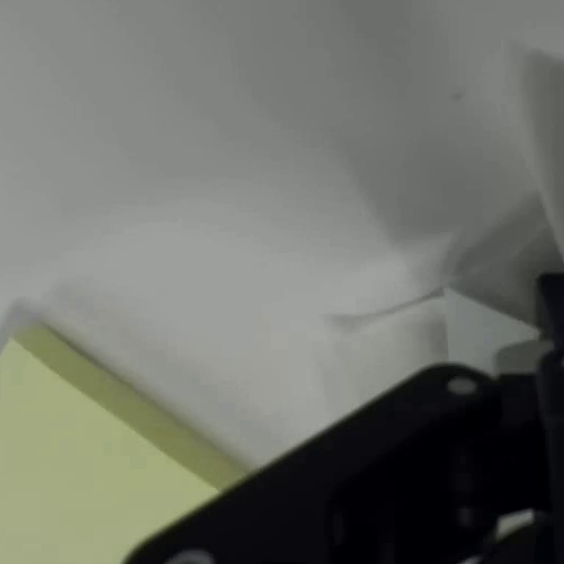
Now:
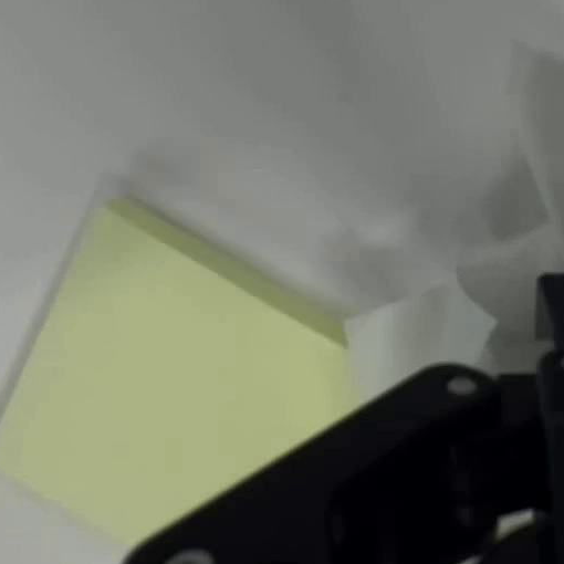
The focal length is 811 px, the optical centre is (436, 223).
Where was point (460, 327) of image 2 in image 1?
hidden
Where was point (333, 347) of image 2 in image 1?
hidden
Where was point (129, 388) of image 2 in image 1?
[23, 510]
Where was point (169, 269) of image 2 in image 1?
[71, 407]
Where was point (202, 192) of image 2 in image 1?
[113, 332]
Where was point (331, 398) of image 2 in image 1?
hidden
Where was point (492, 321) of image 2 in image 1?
hidden
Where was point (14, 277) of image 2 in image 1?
out of view
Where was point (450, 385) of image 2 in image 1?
on the gripper
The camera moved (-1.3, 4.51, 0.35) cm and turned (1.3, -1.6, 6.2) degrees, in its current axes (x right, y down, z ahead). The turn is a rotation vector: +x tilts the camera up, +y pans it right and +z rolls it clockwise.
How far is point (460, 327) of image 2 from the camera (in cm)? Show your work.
Match in image 1: hidden, so can't triangulate
Depth ≈ 17.8 cm
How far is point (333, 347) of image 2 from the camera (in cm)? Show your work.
Match in image 1: hidden, so can't triangulate
Depth ≈ 18.6 cm
